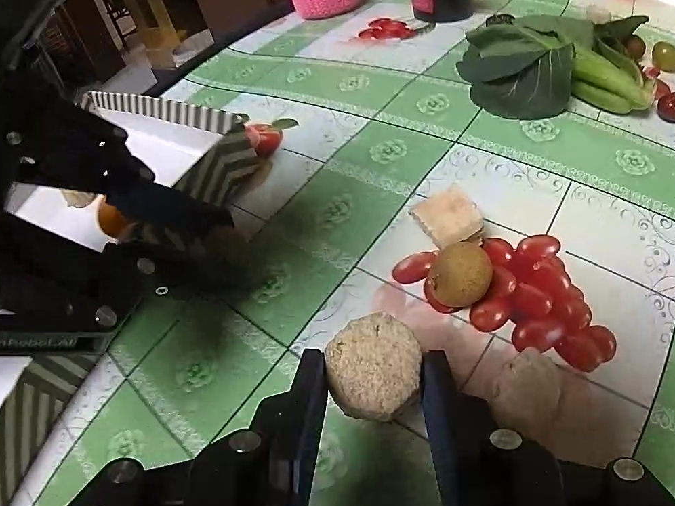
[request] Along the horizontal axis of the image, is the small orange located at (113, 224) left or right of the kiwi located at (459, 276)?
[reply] left
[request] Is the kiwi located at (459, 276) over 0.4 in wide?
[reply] yep
